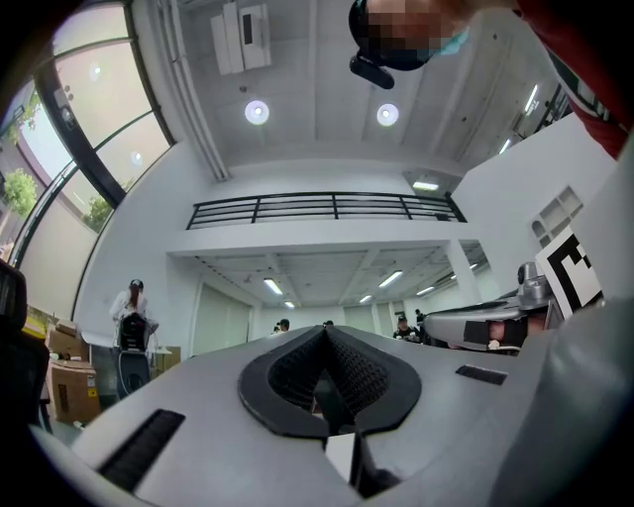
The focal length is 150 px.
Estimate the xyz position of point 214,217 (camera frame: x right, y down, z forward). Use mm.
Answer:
(-2068, -689, 2535)

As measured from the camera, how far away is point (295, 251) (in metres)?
2.213

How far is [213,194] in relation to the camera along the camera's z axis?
296.3 centimetres

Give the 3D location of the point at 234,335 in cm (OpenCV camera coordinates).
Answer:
(-263.4, 255.4, 387.9)

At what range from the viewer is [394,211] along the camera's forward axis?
268.9 cm

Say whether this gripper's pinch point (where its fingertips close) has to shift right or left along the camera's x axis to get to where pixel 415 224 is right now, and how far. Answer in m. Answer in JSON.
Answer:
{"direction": "right", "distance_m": 1.611}

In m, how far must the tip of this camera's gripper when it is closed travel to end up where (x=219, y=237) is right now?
2.536

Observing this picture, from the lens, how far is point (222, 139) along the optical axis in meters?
3.073

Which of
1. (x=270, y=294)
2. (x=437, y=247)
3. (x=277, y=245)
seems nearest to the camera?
(x=277, y=245)

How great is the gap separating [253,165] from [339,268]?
322.6 cm

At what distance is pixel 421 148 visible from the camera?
12.777 feet

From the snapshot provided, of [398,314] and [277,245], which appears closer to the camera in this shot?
[277,245]

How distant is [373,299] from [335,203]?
5.022 m

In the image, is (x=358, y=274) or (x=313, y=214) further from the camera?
(x=358, y=274)

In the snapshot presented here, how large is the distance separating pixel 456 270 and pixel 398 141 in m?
4.175

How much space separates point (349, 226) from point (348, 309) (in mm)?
5380

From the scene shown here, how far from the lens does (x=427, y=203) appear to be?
2.732 meters

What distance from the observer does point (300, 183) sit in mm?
3060

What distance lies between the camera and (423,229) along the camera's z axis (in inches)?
87.48

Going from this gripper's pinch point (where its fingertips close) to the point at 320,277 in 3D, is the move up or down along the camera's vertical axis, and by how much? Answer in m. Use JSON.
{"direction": "down", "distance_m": 0.595}

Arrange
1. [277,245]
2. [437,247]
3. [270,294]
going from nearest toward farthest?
[277,245]
[437,247]
[270,294]

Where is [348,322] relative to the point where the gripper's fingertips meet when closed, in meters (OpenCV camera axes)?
(1.262, 3.101, 6.183)

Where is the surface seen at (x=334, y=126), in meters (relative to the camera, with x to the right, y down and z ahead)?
(0.396, -3.495, 3.392)

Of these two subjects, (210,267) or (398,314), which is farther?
(398,314)

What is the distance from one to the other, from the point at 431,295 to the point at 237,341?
27.821 feet

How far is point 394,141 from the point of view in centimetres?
374.0

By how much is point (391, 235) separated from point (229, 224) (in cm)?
281.9
